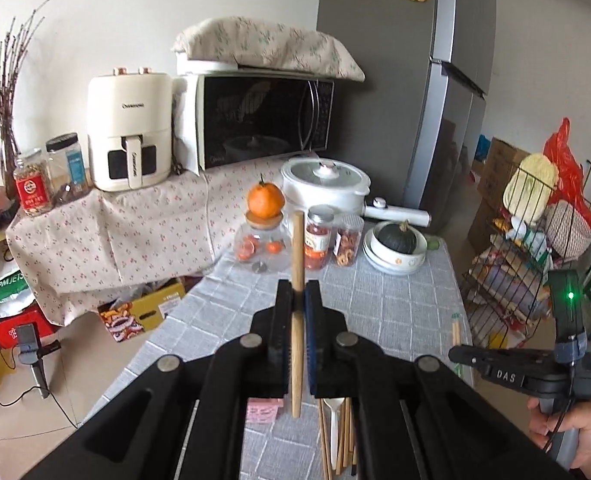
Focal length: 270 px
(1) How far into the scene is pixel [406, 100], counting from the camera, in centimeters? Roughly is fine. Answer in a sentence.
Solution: In this image, the depth of pixel [406, 100] is roughly 75 centimeters.
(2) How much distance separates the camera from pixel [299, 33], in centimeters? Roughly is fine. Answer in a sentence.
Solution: The distance between the lens and pixel [299, 33] is 55 centimeters.
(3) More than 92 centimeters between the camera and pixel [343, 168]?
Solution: nope
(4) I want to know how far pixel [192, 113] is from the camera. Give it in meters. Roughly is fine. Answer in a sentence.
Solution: From the viewpoint of this photo, pixel [192, 113] is 0.56 meters away.
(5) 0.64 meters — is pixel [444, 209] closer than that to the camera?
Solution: nope
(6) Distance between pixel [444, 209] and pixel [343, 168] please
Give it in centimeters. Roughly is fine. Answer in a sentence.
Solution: The distance separating pixel [444, 209] and pixel [343, 168] is roughly 82 centimeters.
